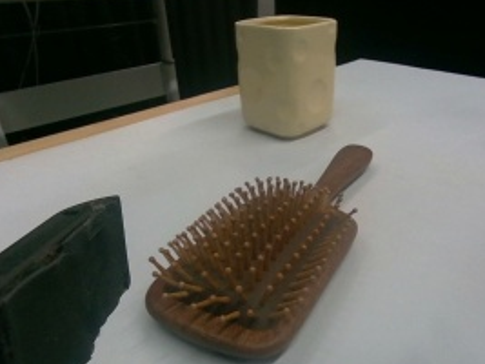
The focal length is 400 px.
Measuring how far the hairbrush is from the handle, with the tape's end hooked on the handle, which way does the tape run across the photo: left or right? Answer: left
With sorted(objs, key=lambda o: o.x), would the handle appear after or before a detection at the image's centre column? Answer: after
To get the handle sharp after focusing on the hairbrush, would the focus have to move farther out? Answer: yes
